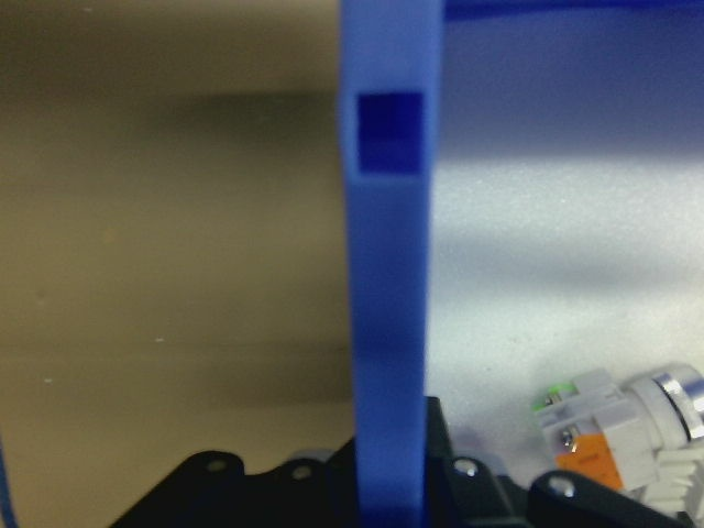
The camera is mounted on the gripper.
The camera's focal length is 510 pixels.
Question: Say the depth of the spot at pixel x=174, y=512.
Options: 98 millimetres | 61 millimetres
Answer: 98 millimetres

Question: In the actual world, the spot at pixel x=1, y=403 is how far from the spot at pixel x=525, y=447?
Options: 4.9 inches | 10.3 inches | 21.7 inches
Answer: 10.3 inches

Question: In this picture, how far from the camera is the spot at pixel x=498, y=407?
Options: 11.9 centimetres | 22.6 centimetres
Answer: 22.6 centimetres

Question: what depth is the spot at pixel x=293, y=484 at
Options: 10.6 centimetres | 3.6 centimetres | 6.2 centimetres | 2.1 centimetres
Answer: 10.6 centimetres

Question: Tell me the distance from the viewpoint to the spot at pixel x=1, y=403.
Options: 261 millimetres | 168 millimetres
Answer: 261 millimetres

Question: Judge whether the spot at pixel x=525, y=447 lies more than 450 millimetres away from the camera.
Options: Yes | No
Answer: No

